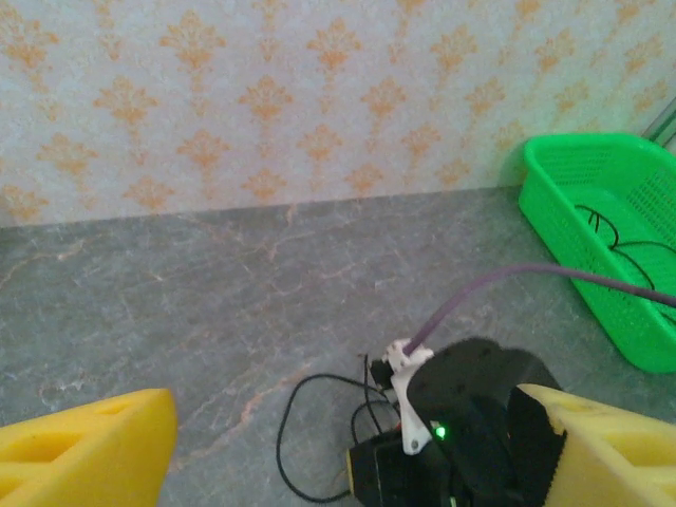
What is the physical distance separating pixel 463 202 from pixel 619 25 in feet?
0.936

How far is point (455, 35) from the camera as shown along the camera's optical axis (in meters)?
0.459

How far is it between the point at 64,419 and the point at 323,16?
42.5cm

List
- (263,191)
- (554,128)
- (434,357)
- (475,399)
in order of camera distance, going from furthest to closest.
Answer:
(554,128), (263,191), (434,357), (475,399)

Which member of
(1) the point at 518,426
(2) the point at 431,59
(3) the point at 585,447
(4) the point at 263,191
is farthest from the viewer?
(4) the point at 263,191

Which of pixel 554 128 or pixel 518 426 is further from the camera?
pixel 554 128

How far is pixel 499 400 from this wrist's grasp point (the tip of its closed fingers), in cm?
12.0

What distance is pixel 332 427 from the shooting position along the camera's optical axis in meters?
0.408

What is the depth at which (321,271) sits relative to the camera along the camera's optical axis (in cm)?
52.2

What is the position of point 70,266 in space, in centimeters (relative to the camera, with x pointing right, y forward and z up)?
(-30.2, 47.4, -1.4)

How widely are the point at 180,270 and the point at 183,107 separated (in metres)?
0.185

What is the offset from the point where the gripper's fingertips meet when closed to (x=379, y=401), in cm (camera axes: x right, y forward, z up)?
(4.7, 33.6, -11.8)

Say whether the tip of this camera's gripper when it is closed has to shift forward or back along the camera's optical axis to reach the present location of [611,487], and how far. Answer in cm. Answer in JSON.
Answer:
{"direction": "back", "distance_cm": 3.5}

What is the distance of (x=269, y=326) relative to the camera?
46.5cm

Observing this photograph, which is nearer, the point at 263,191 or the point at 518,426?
the point at 518,426

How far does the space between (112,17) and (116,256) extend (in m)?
0.256

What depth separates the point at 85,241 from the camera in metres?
0.498

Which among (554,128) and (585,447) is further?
(554,128)

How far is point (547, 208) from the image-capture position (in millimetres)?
571

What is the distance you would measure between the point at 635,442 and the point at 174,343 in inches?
16.97

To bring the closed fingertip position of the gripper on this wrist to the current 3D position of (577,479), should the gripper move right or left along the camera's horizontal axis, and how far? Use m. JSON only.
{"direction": "right", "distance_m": 0.038}

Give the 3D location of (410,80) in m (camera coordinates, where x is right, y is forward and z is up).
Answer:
(0.091, 0.489, 0.205)

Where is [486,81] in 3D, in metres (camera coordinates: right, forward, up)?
(0.193, 0.519, 0.217)

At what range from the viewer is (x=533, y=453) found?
0.266 ft

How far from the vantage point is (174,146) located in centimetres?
47.4

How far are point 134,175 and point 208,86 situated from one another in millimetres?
146

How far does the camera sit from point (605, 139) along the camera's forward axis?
64.3 centimetres
